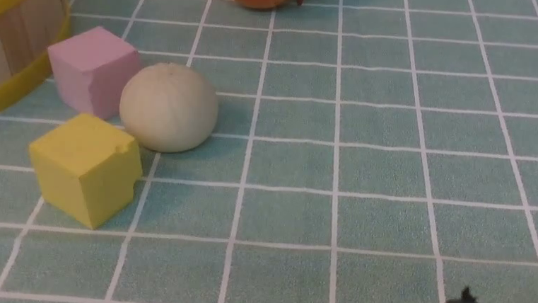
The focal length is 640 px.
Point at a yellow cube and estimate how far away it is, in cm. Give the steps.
Position in the image: (85, 154)
Edges: (62, 124), (116, 213)
Size in pixels = √((116 − 62)² + (213 − 124)²) = 104 px
Real size ≈ 4.9 cm
Distance = focal length × real size / size in pixels = 640 × 4.9 / 104 = 30.2 cm
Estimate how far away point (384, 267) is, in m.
0.297
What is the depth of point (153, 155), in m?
0.350
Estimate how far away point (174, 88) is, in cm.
33.2
